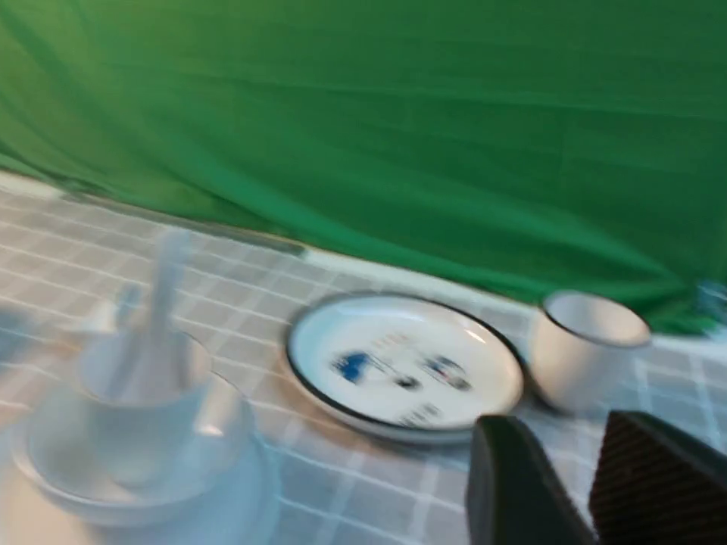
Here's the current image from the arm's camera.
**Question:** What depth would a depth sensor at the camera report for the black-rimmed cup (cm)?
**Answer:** around 48.3 cm

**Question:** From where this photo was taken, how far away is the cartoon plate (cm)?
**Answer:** around 54.5 cm

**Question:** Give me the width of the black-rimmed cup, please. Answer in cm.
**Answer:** around 9.1 cm

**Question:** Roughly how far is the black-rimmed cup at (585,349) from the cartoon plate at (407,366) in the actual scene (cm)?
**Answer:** around 13.3 cm

